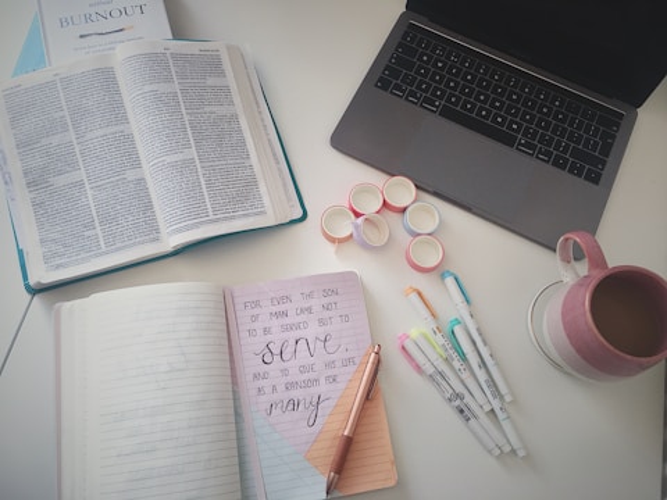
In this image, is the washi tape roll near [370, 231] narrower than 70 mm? Yep
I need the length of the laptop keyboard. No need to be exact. Roughly 254 mm
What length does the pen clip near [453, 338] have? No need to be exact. Roughly 41 mm
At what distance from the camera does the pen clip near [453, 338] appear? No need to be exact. Roughly 640 mm
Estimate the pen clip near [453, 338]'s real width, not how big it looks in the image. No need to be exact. Roughly 7 mm
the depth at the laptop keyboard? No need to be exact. Roughly 706 mm
